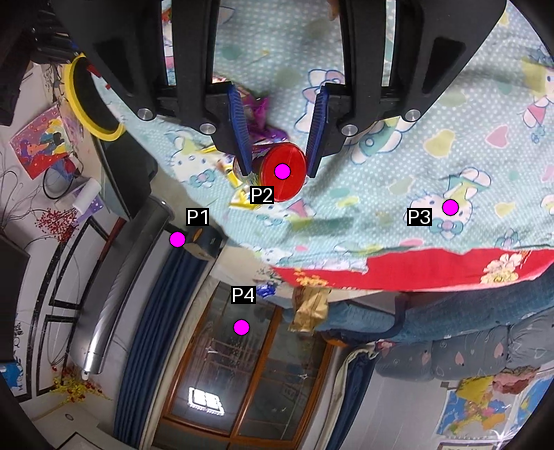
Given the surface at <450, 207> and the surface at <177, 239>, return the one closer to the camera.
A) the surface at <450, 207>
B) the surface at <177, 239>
A) the surface at <450, 207>
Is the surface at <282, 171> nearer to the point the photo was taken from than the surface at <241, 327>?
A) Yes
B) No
A) Yes
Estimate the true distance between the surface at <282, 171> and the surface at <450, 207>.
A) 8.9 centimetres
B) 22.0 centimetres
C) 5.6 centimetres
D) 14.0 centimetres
B) 22.0 centimetres
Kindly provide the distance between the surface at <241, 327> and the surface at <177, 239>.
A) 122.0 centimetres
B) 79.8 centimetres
A) 122.0 centimetres
